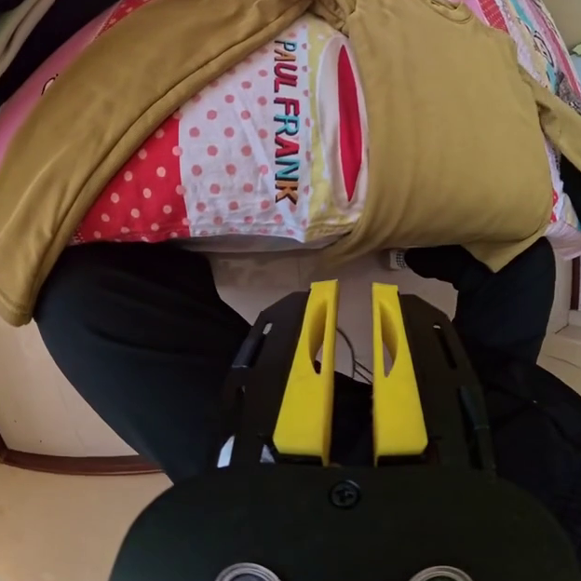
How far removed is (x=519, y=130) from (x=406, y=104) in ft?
0.97

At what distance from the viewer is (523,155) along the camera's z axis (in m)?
0.32

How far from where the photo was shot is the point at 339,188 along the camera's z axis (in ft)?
0.89

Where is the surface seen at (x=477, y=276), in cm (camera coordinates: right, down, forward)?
(43.9, -3.6, 51.8)

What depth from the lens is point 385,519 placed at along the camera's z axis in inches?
1.54

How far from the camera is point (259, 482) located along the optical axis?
0.05 metres

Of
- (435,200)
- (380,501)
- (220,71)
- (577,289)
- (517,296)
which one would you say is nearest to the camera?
(380,501)

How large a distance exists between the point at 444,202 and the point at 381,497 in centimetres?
36.0

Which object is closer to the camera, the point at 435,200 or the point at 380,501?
the point at 380,501

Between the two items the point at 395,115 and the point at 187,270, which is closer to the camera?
the point at 395,115

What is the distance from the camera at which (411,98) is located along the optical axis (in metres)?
0.25

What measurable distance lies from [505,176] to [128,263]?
547mm

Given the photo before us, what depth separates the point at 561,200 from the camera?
0.39 meters

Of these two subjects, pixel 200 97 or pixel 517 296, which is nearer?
pixel 200 97

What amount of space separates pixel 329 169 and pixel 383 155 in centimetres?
6.7

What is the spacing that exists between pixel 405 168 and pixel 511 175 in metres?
0.24

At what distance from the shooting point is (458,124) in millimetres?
274

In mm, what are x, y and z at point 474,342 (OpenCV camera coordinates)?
(384, 114, 459)

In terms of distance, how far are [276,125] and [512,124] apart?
1.433 feet

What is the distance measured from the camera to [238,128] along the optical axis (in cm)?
22.5

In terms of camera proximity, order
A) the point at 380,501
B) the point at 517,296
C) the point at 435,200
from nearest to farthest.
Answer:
the point at 380,501, the point at 435,200, the point at 517,296

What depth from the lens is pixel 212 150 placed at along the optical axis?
225 mm

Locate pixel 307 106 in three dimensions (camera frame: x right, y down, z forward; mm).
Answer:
(8, -188, 234)
